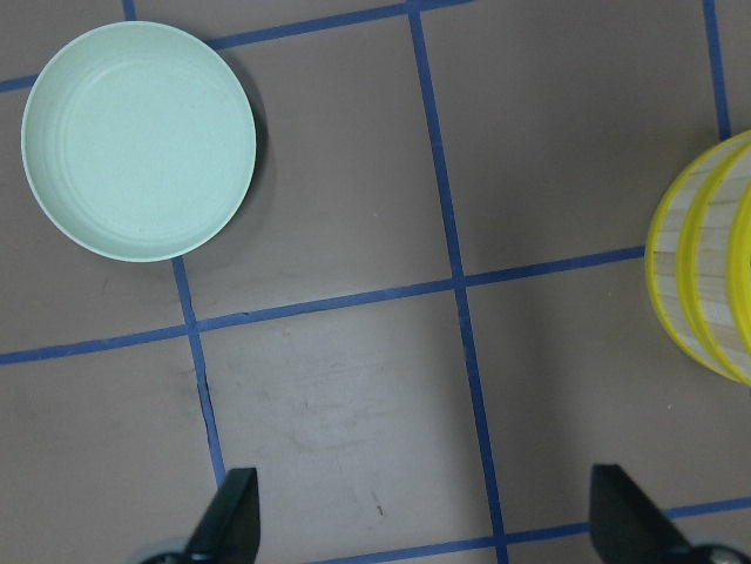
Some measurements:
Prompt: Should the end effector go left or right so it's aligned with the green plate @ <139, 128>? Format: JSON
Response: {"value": "left"}

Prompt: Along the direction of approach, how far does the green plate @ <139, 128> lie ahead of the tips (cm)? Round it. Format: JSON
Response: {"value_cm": 33}

